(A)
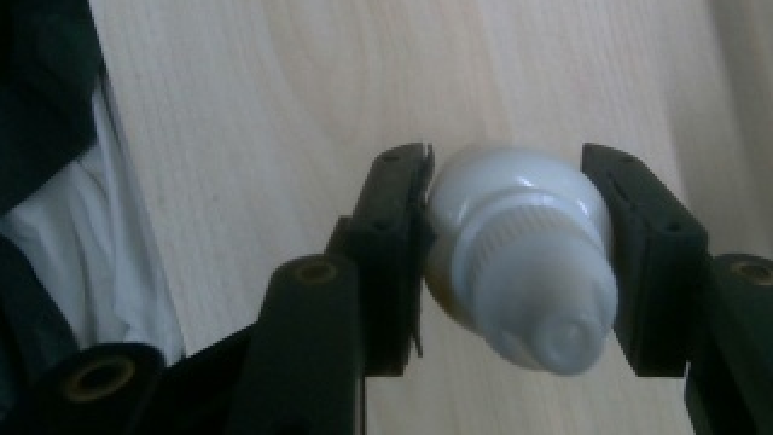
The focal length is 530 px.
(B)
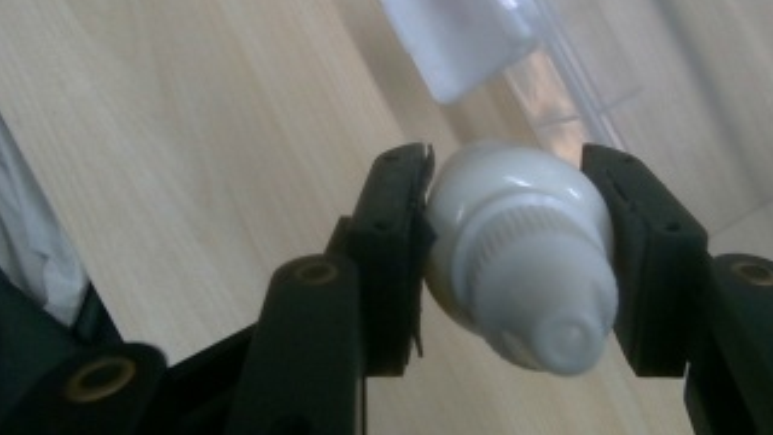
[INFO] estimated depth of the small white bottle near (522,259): 7 cm
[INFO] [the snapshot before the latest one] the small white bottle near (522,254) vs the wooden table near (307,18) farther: the wooden table
